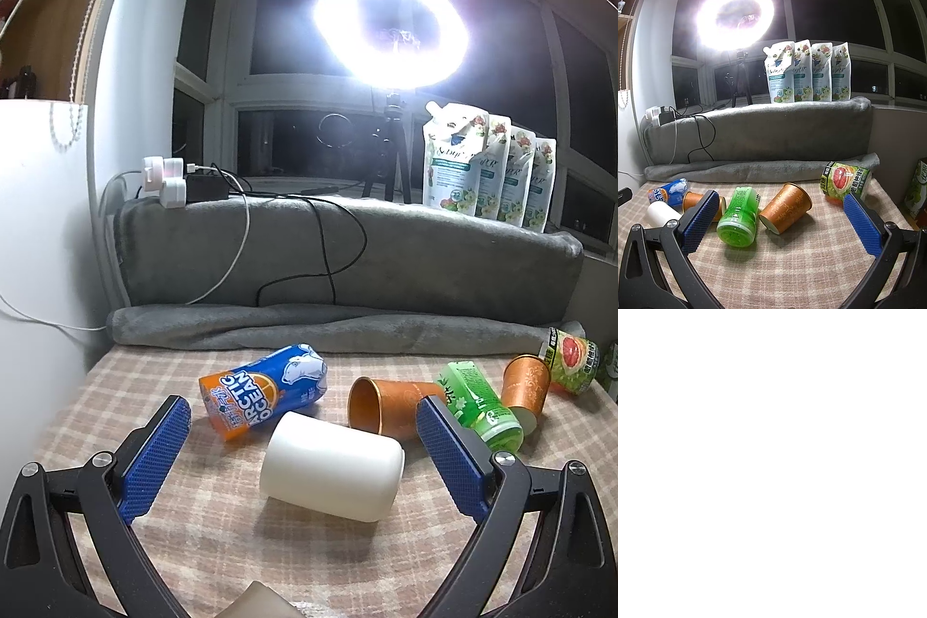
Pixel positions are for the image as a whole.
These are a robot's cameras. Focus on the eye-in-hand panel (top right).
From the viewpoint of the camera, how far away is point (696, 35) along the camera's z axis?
81.6cm

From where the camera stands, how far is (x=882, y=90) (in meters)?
0.968

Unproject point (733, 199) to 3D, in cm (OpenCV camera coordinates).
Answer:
(-7.6, 8.7, 27.5)

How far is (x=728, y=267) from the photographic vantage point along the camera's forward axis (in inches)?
7.36

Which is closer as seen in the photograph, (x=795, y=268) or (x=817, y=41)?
(x=795, y=268)

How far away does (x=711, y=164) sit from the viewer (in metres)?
0.439

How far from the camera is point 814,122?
38.0cm

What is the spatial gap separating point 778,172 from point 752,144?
0.106 metres

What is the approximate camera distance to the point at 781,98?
0.467 metres

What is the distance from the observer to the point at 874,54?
0.822 m

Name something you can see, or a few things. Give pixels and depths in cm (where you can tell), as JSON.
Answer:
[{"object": "ring light", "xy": [734, 22]}, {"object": "grapefruit-label can", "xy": [843, 182], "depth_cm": 26.4}, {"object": "green bottle", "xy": [738, 215], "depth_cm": 22.7}]

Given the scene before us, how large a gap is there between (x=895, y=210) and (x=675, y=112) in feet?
2.340

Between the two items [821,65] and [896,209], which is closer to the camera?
[896,209]

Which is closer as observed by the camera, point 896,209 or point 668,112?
point 896,209

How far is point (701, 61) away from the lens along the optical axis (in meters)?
0.940

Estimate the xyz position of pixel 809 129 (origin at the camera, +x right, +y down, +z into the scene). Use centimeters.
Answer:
(9.9, -6.8, 38.8)

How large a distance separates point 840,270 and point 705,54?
1416mm

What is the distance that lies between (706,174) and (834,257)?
15.52 inches
